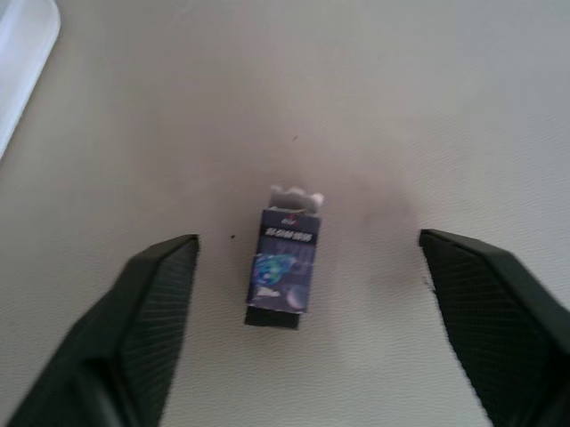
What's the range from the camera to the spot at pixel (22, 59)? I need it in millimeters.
about 110 mm

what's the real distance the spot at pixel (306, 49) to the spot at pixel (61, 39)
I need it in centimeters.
about 8.2 cm

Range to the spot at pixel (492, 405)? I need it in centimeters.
about 7.0 cm

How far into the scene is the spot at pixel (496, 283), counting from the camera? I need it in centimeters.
about 6.7 cm

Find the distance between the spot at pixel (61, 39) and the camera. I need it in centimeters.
about 11.6 cm

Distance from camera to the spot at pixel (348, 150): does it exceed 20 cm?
no

